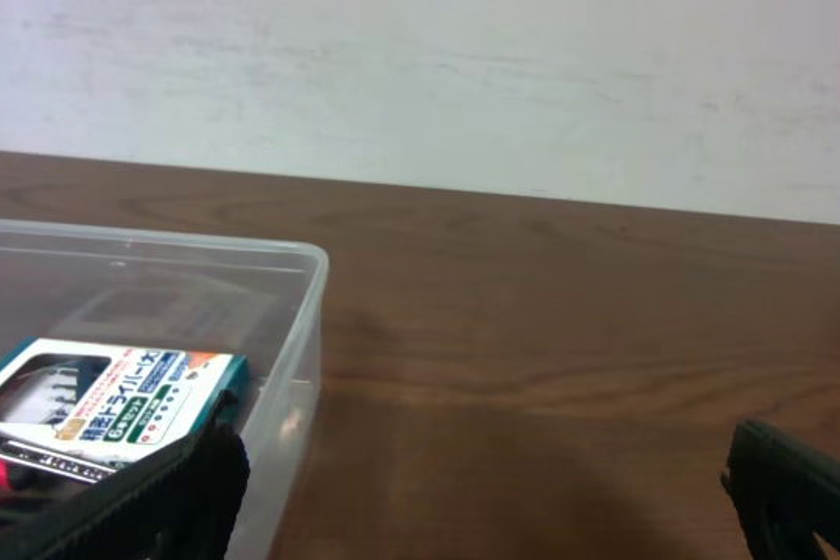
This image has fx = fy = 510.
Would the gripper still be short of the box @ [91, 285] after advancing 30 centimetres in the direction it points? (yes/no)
No.

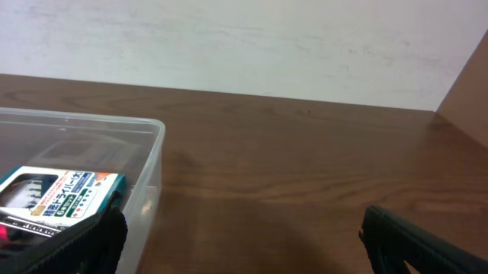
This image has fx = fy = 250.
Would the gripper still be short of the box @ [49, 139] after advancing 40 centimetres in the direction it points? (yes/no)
No.

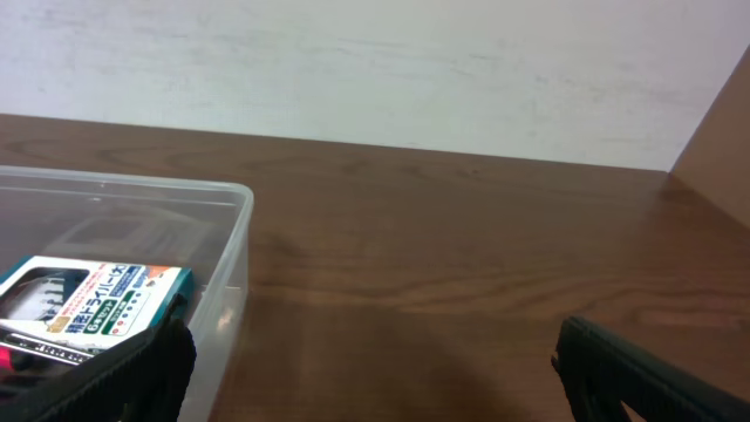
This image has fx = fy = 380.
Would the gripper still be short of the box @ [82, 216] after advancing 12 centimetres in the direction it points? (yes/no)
Yes.

